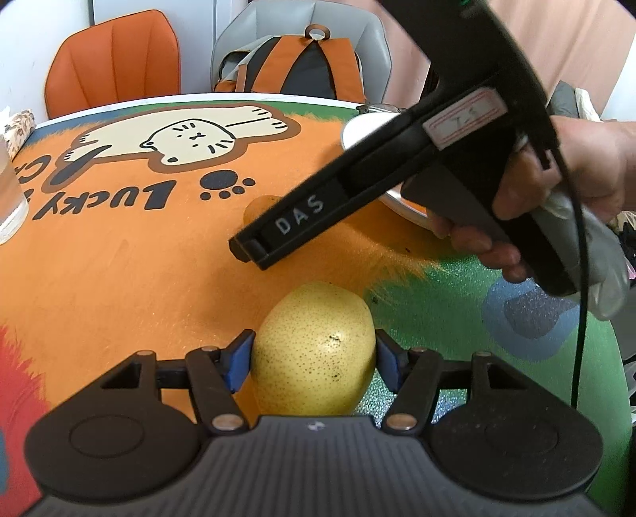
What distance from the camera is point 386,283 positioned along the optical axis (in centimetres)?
21.8

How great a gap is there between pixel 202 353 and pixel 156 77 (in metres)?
0.982

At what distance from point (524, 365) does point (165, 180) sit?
0.366 meters

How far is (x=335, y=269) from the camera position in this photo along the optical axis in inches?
8.64

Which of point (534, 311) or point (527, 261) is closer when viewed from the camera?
point (527, 261)

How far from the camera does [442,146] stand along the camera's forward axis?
8.9 cm

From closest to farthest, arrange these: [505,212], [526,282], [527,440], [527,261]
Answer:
[527,440], [505,212], [527,261], [526,282]

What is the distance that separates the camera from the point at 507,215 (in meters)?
0.106

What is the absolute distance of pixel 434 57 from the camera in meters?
0.075

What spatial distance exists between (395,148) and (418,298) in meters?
0.146

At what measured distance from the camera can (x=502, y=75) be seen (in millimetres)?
65

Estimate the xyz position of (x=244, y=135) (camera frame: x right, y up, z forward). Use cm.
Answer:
(-8.3, 15.3, 32.0)

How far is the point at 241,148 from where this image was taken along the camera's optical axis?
30.3 centimetres

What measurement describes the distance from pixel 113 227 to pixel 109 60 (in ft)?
2.902

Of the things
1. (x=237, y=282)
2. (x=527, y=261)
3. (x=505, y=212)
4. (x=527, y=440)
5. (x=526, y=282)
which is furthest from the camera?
(x=526, y=282)

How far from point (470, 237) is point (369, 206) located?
0.140 metres

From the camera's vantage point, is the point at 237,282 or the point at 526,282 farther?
the point at 526,282

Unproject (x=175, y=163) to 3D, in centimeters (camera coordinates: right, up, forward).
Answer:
(-14.7, 10.8, 27.6)

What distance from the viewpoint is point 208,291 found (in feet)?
0.637

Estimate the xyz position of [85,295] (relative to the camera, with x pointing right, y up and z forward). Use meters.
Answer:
(-0.175, -0.023, 0.175)

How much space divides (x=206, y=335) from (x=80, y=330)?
101 mm

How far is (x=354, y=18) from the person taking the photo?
1.885ft
